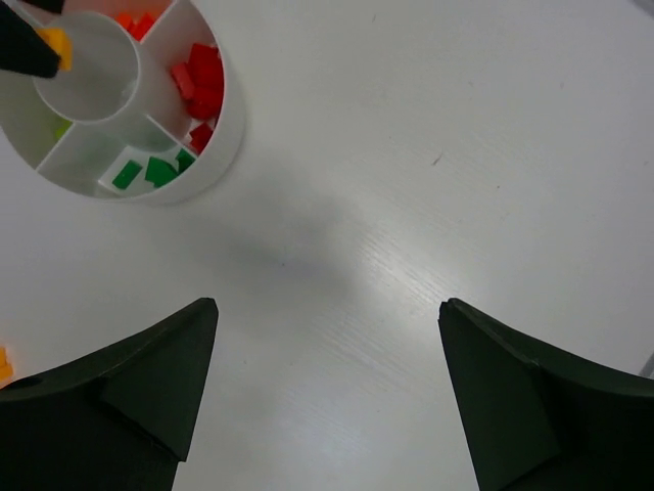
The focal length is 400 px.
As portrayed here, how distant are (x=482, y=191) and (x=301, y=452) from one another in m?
0.286

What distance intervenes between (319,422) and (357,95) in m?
0.292

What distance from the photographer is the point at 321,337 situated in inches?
14.10

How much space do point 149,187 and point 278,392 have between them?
0.205 meters

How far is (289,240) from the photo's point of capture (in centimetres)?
35.2

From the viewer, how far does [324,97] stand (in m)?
0.345

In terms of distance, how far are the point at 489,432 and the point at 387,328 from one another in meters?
0.255

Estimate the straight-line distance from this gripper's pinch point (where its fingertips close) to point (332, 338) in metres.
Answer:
0.217

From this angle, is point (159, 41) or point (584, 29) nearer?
point (159, 41)

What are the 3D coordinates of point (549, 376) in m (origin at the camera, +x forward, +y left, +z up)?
(0.078, -0.042, -0.025)

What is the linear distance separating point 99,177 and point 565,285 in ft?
1.330

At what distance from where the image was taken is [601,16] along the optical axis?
0.349 meters

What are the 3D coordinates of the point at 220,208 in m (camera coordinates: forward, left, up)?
(0.348, 0.099, 0.037)

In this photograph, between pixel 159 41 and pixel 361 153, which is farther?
pixel 361 153

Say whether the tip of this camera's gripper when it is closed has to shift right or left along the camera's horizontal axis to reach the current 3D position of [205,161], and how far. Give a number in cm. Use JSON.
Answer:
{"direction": "left", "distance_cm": 8.2}

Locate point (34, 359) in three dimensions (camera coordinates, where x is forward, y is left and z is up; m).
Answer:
(0.350, 0.264, -0.096)

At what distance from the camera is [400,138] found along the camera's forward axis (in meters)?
0.350

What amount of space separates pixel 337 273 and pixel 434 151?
0.447 feet

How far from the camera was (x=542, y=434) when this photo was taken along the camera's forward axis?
80 millimetres

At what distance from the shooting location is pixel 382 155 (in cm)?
35.0

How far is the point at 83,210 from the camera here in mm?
343

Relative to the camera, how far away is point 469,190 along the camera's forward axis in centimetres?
35.4

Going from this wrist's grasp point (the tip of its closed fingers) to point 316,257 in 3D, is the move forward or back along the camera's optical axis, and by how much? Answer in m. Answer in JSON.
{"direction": "forward", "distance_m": 0.205}

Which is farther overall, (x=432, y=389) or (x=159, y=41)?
(x=432, y=389)

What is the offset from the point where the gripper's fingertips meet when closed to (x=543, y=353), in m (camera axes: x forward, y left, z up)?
(-0.056, -0.051, -0.002)
